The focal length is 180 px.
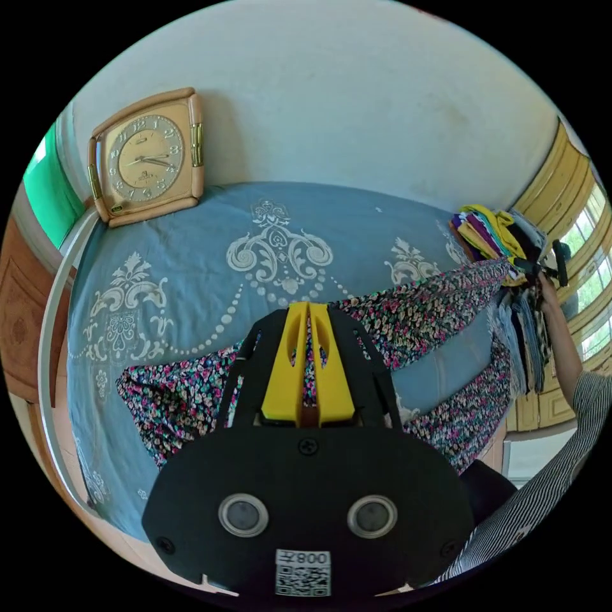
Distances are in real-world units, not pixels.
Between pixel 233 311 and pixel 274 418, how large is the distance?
274 millimetres

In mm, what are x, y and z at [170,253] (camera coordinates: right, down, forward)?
(-316, -132, 321)

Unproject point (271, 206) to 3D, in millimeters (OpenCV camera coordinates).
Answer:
(-104, -286, 433)

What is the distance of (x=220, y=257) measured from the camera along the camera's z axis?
34.2cm

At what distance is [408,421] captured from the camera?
273 millimetres

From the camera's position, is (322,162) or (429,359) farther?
(322,162)

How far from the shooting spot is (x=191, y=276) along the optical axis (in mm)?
311

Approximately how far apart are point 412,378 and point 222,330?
14.81 inches

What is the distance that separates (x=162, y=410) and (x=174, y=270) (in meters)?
0.272

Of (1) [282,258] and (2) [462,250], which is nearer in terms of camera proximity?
(1) [282,258]

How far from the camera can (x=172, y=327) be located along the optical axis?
26.4 centimetres

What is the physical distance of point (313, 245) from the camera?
1.317 ft

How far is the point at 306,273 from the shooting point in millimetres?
365

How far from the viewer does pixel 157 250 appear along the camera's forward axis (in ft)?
1.038

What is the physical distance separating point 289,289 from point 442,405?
419 millimetres

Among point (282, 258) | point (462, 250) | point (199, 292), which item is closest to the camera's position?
point (199, 292)

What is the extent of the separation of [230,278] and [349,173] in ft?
1.839

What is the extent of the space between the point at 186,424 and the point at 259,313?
0.733 ft

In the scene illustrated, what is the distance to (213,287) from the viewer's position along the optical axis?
1.026 feet

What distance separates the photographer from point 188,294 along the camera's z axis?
0.971 ft

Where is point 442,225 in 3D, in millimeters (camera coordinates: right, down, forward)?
(624, -403, 636)

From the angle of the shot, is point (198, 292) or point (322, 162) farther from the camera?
point (322, 162)

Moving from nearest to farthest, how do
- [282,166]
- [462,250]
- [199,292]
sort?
[199,292] < [282,166] < [462,250]
